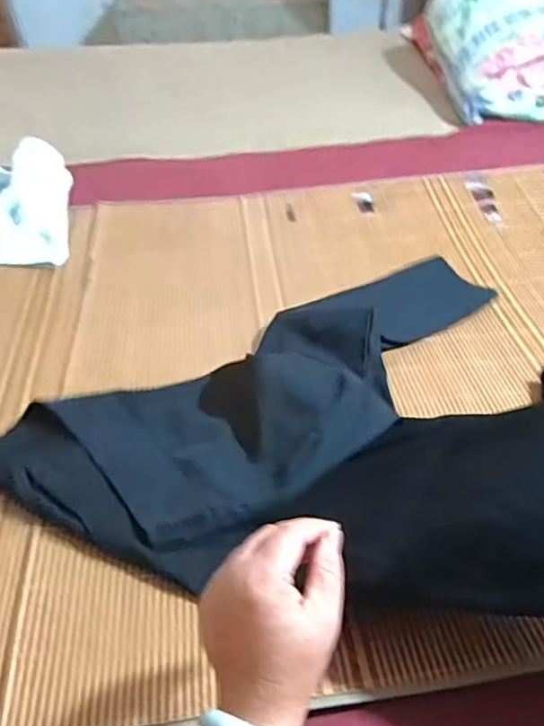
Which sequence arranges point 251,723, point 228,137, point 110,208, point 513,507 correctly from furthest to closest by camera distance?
point 228,137 > point 110,208 > point 513,507 > point 251,723

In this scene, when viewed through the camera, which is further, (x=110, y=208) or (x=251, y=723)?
(x=110, y=208)

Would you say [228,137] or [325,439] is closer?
[325,439]

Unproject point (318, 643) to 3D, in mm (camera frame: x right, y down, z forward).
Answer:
(27, 168, 325)

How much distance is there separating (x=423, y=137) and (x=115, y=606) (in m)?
1.320

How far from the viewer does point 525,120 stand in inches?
57.53

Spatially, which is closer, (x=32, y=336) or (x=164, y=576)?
(x=164, y=576)

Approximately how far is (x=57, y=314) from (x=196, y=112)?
2.730ft

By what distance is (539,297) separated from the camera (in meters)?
0.923

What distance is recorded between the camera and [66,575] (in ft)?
1.766

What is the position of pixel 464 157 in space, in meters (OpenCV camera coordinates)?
(0.430, -0.433, 1.393)

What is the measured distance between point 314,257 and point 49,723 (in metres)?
0.796

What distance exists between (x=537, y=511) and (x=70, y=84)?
1646 mm

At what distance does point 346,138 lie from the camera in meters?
1.531

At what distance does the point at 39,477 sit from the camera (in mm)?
609

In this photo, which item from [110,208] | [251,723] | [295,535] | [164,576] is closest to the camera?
[251,723]

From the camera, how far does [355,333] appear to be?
0.797 meters

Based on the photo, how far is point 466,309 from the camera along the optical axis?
2.938 ft

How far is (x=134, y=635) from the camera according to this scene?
487 mm

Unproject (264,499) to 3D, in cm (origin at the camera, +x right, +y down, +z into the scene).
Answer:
(-0.7, 13.8, 56.9)

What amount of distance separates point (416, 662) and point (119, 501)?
328mm

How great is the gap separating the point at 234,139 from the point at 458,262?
2.280ft

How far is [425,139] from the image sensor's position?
148.4 cm
